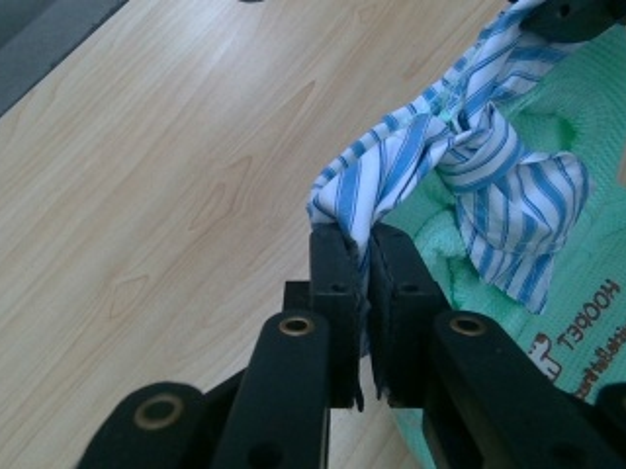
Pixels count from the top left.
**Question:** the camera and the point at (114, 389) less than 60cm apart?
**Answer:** Yes.

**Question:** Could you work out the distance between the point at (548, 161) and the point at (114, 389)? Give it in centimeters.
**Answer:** 23.1cm.

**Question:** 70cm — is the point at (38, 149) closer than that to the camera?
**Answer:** Yes.

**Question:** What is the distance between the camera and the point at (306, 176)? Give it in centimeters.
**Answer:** 26.6cm.

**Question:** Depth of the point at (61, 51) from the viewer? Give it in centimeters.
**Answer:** 105.6cm.

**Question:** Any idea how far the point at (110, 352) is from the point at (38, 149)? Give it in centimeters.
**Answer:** 16.1cm.

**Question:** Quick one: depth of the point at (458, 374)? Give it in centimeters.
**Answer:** 6.1cm.

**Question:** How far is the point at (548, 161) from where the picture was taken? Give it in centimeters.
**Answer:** 12.0cm.

